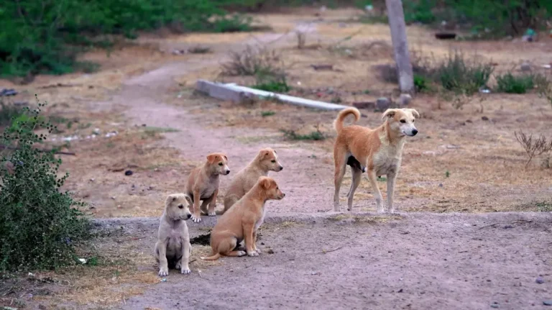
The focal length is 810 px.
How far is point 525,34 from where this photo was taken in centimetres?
2639

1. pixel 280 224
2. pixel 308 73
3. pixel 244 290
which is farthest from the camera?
pixel 308 73

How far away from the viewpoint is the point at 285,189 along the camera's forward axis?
10938 mm

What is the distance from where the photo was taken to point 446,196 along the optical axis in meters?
10.1

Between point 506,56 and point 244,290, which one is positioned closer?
point 244,290

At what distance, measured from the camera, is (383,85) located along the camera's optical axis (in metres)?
19.2

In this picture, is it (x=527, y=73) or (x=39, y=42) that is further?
(x=39, y=42)

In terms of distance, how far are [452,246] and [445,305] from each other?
1467 millimetres

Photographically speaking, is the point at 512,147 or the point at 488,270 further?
the point at 512,147

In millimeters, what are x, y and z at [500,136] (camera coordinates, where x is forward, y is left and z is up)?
(13797, -3826, 318)

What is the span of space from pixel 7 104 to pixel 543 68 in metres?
13.0

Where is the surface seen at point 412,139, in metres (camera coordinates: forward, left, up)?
(13.77, -2.33, 0.26)

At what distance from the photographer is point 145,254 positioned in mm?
7684

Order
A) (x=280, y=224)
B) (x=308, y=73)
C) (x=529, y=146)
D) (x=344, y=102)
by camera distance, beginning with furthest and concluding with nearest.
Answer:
(x=308, y=73), (x=344, y=102), (x=529, y=146), (x=280, y=224)

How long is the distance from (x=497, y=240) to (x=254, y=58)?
1399 cm

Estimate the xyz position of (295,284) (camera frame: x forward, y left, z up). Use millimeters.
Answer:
(6613, -161, -1056)

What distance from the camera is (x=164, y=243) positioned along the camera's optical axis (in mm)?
6922

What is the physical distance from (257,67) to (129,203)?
9790 millimetres

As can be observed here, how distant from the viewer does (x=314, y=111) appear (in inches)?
639

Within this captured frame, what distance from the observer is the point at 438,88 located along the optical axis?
703 inches

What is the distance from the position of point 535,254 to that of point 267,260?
2.37 meters

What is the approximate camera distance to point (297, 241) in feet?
25.6

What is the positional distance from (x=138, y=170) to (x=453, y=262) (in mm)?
6962
